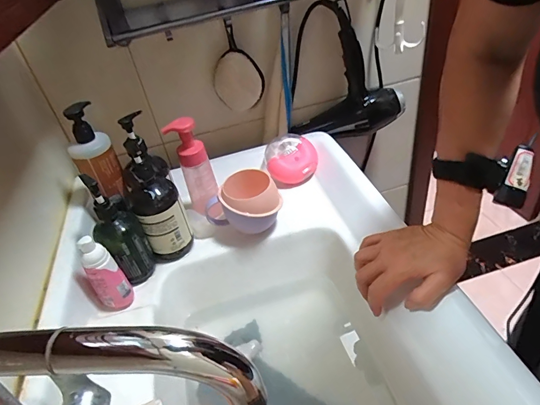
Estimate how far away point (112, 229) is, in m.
0.52
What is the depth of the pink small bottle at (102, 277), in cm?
51.4
